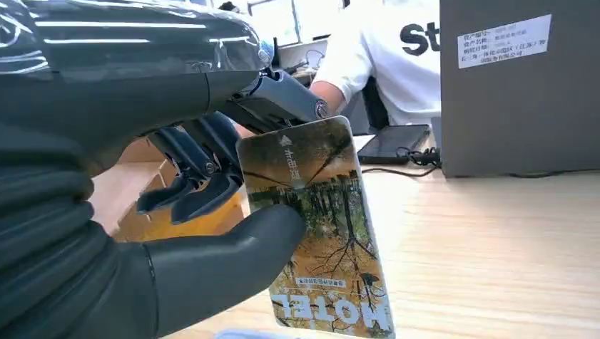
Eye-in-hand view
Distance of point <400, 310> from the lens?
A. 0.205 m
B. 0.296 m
A.
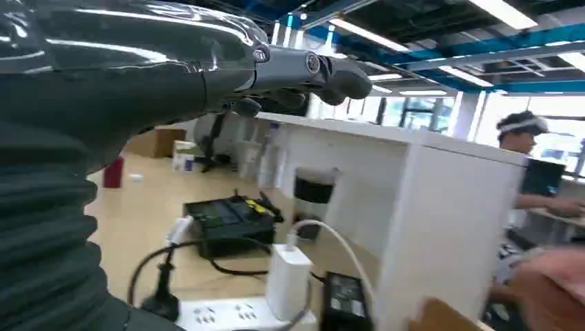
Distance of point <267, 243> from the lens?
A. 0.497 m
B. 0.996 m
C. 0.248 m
A.
